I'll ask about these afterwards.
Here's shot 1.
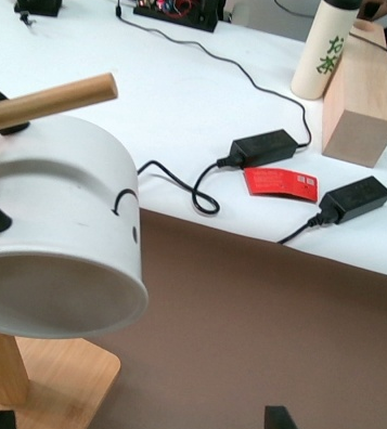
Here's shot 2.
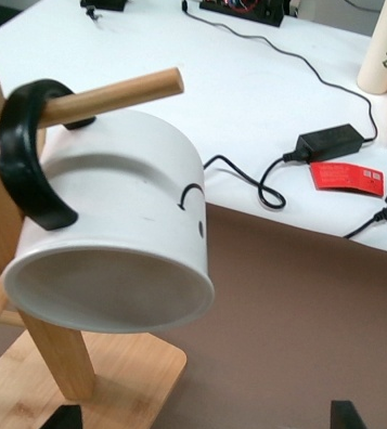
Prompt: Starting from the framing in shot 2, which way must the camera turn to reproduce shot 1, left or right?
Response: Right.

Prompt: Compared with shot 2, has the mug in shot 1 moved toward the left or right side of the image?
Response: Left.

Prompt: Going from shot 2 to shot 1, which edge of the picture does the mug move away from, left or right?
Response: Right.

